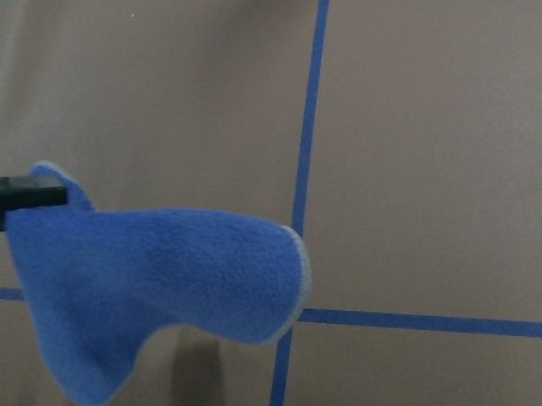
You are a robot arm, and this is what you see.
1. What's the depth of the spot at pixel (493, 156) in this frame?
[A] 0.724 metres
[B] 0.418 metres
B
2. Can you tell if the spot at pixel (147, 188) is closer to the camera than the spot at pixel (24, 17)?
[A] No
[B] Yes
B
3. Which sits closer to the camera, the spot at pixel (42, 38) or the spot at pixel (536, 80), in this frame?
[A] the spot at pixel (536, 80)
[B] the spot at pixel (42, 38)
A
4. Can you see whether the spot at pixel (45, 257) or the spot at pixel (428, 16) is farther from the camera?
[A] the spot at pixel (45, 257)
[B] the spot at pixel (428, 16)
B
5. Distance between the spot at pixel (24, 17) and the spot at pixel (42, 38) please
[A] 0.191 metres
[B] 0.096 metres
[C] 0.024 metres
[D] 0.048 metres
D
